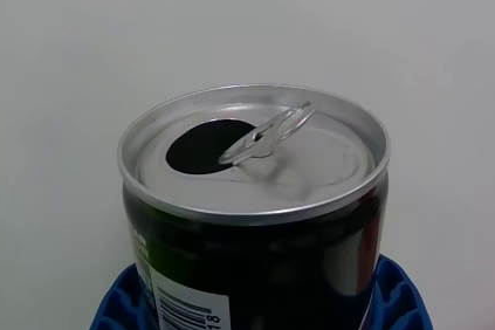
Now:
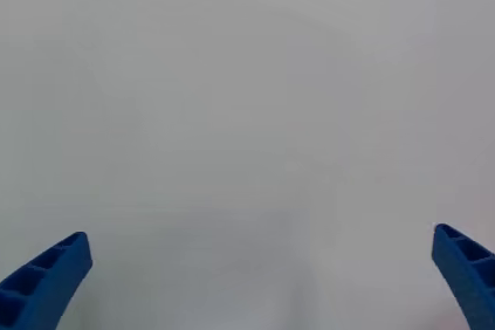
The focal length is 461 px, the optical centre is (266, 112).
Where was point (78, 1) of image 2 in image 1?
[206, 12]
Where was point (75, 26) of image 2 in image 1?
[200, 34]
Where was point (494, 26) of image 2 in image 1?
out of view
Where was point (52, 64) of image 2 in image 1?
[176, 68]
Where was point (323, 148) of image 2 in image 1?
[400, 161]
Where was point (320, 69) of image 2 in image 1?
[406, 87]
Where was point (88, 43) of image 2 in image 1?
[209, 51]
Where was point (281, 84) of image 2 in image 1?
[370, 99]
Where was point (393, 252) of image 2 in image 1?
[451, 266]
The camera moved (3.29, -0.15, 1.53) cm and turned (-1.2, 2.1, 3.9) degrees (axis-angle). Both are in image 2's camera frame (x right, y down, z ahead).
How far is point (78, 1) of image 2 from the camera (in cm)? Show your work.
Same point in image 1: (206, 12)
Lens distortion: small
Corrected for the turn = (206, 12) rotated by (1.2, -2.1, -3.9) degrees = (181, 6)
Parallax in x = 181 - 78 = 103 px
Pixels from centre = 181 - 266 = -85 px
Depth = (focal length * move right - pixels from centre * move ahead) / parallax = (461 * 3.29 - (-85) * 1.53) / 103 = (1516.69 - (-130.05)) / 103 = 1646.74 / 103 = 16.0 cm
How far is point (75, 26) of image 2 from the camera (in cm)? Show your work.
Same point in image 1: (200, 34)
Lens distortion: small
Corrected for the turn = (200, 34) rotated by (1.2, -2.1, -3.9) degrees = (177, 29)
Parallax in x = 177 - 75 = 102 px
Pixels from centre = 177 - 266 = -89 px
Depth = (focal length * move right - pixels from centre * move ahead) / parallax = (461 * 3.29 - (-89) * 1.53) / 102 = (1516.69 - (-136.17)) / 102 = 1652.86 / 102 = 16.2 cm
